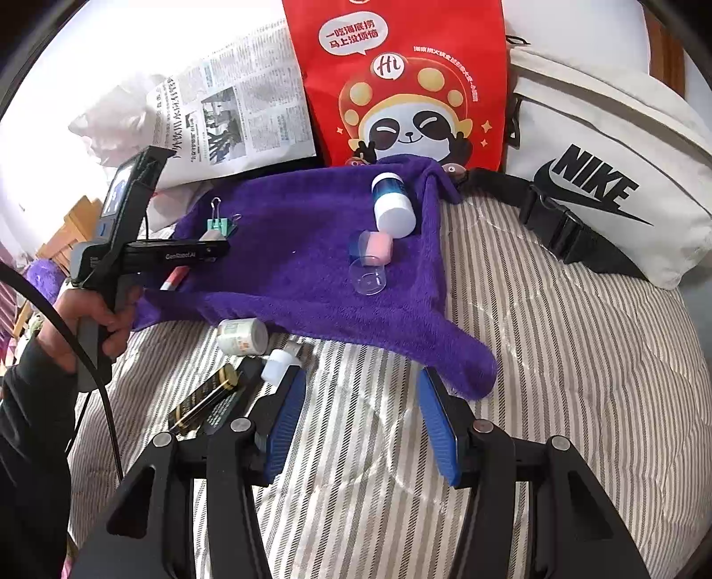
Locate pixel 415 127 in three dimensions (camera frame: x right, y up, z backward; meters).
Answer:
(0.061, 0.197, -0.259)

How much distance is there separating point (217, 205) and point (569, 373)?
0.413 meters

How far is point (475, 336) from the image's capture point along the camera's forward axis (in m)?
0.185

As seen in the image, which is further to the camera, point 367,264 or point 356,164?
point 356,164

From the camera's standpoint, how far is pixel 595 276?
19.5 cm

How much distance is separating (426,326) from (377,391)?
0.055 m

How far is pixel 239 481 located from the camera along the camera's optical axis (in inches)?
2.06

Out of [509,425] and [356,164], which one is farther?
[356,164]

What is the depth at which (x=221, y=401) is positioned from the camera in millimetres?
171

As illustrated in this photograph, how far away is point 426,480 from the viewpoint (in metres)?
0.132

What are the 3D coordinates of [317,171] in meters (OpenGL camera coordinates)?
(-0.055, 0.163, -0.311)

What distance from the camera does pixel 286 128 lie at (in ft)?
0.911

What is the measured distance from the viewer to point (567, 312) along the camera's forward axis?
0.179 meters

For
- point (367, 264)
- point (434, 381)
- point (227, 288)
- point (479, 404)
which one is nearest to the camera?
point (434, 381)

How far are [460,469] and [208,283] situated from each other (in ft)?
0.948

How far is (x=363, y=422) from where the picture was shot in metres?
0.162

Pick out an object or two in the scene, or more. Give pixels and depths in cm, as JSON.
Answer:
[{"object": "towel", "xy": [312, 267], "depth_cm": 25.0}, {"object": "small white vial", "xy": [277, 362], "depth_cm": 17.5}, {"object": "black-and-gold tube", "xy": [207, 398], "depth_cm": 16.8}, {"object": "bedding", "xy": [556, 379], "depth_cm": 15.0}, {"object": "white bottle", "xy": [243, 335], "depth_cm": 18.5}, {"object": "red panda bag", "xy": [399, 79], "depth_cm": 22.0}]

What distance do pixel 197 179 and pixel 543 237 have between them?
42.6cm
